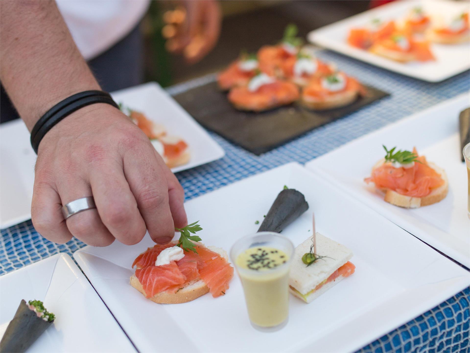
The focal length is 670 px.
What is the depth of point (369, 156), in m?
0.56
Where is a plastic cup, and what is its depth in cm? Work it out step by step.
Pixel: (265, 282)
Opposite edges: (261, 231), (270, 330)
Apparent span = sqrt((270 - 261)**2 + (330 - 231)**2) = 99 px
Actual span ~ 5.9 cm
Depth = focal length * actual span / apparent span = 670 * 5.9 / 99 = 39.9 cm
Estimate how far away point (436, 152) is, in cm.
57.3
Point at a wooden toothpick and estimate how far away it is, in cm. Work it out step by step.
Pixel: (314, 235)
Opposite edges: (313, 213), (315, 254)
Apparent span = sqrt((315 - 313)**2 + (254 - 213)**2) = 41 px
Actual span ~ 2.6 cm
Depth = focal length * actual span / apparent span = 670 * 2.6 / 41 = 42.5 cm
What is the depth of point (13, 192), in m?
0.56
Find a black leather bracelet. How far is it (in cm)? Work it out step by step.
Pixel: (65, 111)
Opposite edges: (31, 133), (102, 91)
Apparent span = sqrt((102 - 31)**2 + (133 - 91)**2) = 82 px
Actual span ~ 5.7 cm
Depth = focal length * actual span / apparent span = 670 * 5.7 / 82 = 46.6 cm
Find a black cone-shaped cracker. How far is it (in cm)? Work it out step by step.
Pixel: (284, 211)
Opposite edges: (258, 231), (301, 193)
Apparent span = sqrt((301 - 258)**2 + (231 - 193)**2) = 57 px
Actual span ~ 4.2 cm
Depth = focal length * actual span / apparent span = 670 * 4.2 / 57 = 49.4 cm
